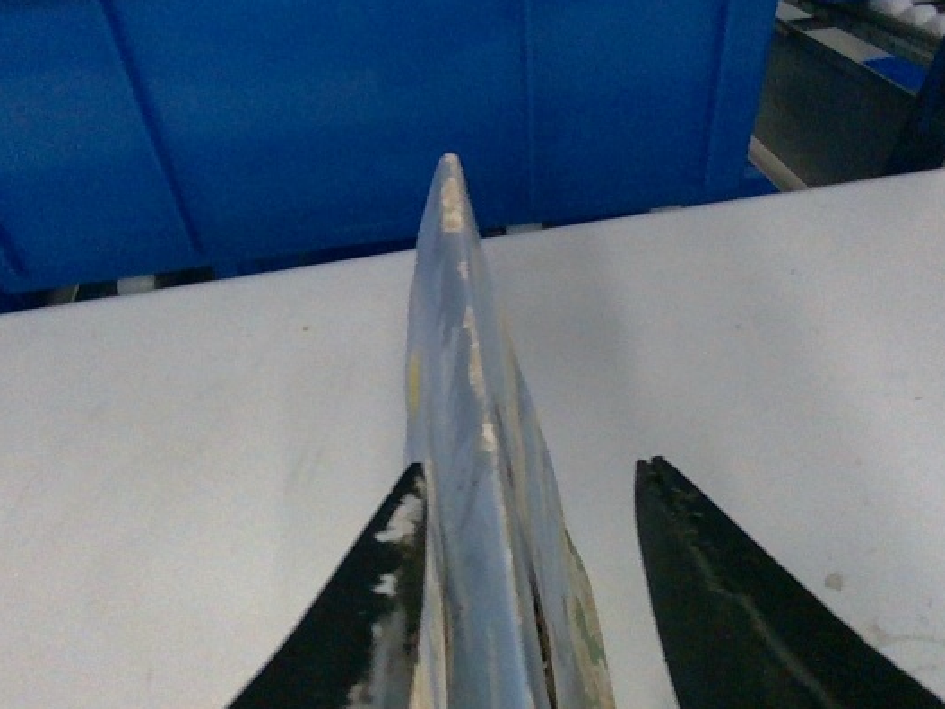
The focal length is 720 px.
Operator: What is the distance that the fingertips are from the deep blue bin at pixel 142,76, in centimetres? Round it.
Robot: roughly 30 cm
